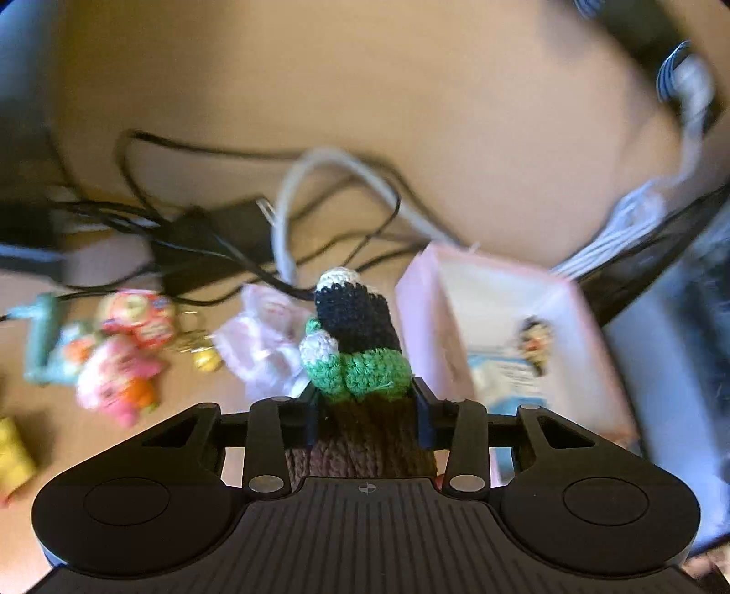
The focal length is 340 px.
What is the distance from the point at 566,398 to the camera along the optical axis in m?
0.31

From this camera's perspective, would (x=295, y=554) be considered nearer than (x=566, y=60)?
Yes

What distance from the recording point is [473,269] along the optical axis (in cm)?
29.8

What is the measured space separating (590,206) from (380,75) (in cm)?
27.6

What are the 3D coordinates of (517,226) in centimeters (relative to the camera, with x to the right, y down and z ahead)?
(16.4, -8.1, 33.9)

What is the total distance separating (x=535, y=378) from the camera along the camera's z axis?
254mm

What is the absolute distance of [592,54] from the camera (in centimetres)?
18.0

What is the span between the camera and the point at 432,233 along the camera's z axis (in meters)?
0.32

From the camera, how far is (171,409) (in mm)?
183

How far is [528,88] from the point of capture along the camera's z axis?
215 millimetres

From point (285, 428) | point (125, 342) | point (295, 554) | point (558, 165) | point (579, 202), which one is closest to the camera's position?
point (295, 554)

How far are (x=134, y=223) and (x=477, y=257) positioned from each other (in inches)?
11.77

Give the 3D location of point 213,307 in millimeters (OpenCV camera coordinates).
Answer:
(-113, 5, 236)

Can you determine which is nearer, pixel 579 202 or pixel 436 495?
pixel 436 495

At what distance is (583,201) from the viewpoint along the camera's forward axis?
31.2 cm

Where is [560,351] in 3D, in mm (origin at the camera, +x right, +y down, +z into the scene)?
(218, 56, 338)

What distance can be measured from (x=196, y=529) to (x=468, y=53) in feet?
0.94

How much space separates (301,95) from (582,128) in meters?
0.25

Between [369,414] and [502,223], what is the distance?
28.9 cm

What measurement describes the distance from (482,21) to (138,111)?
0.26 meters

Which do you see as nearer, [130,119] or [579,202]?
[130,119]

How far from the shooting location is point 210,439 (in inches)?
2.95

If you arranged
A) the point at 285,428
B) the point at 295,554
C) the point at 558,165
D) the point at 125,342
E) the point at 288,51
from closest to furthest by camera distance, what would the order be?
the point at 295,554, the point at 285,428, the point at 125,342, the point at 288,51, the point at 558,165
